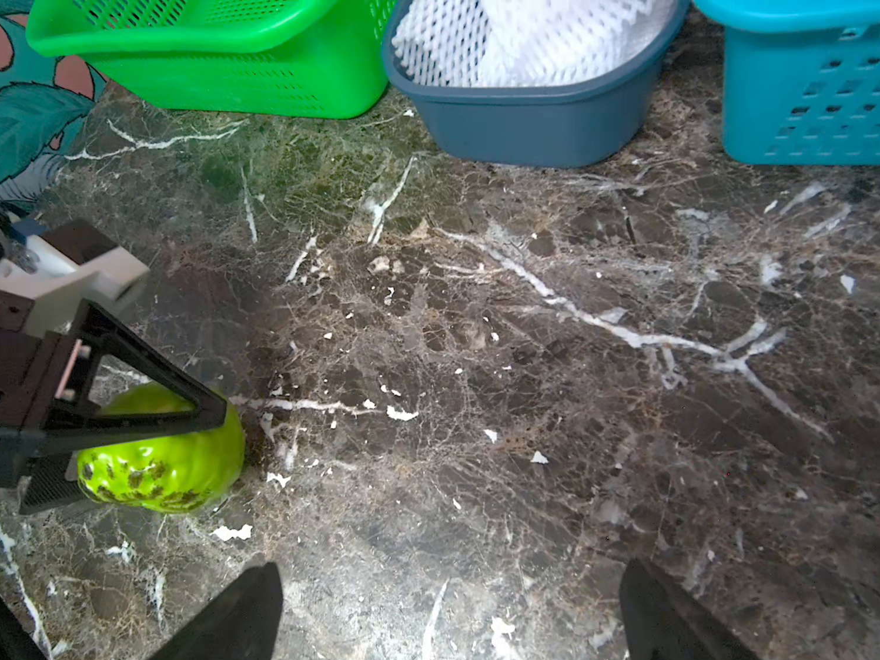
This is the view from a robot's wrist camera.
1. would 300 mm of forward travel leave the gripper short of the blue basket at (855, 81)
no
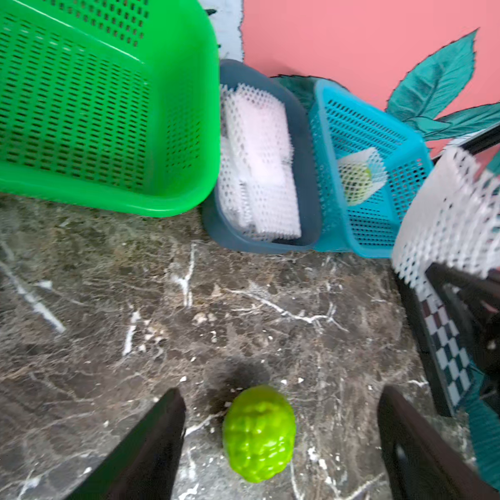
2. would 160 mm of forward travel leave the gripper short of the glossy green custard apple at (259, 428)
no
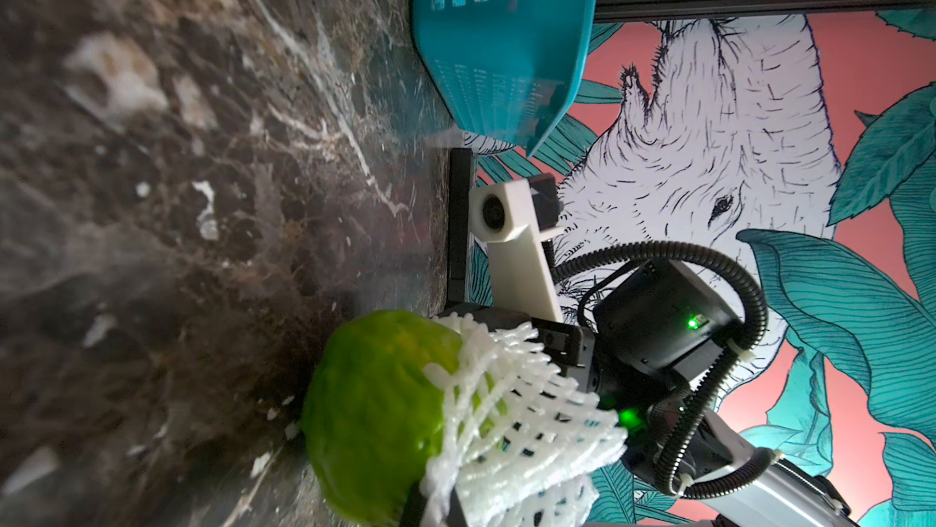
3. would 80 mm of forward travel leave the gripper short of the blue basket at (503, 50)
yes
